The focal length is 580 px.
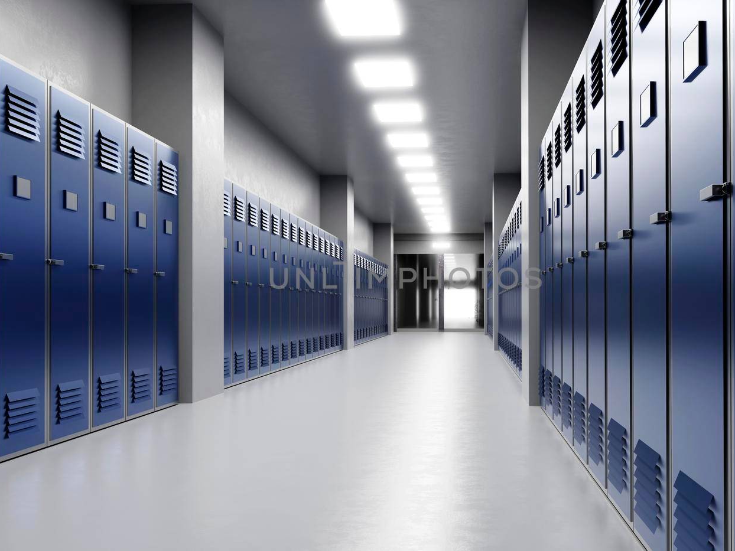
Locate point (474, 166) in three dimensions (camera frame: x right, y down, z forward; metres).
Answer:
(2.48, -2.52, 13.28)

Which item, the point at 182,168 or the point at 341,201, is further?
the point at 341,201

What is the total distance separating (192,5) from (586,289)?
210 inches

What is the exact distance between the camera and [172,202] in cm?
624

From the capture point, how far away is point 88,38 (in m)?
5.89

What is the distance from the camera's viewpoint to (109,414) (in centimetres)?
498

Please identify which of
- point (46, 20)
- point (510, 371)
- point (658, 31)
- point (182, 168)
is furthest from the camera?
point (510, 371)

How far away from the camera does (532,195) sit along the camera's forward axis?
6.06 meters

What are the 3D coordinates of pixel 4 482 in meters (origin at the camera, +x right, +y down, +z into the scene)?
(-2.02, 1.15, 3.39)

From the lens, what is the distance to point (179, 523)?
2669mm

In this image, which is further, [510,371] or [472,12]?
[510,371]

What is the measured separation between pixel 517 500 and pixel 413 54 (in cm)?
612

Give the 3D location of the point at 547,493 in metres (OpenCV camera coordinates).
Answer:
(0.95, 1.16, 3.03)

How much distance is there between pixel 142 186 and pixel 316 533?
413cm

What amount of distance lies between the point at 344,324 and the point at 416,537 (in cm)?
1192

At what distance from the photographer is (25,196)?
410 centimetres

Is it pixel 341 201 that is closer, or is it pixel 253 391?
pixel 253 391

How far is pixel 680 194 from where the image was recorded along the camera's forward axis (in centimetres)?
194

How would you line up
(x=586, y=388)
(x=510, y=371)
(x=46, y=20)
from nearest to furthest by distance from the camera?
(x=586, y=388) → (x=46, y=20) → (x=510, y=371)

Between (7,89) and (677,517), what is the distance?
4.47 metres

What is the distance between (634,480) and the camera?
2463mm

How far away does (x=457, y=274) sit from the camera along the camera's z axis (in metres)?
26.9

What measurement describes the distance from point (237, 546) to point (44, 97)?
3540 mm
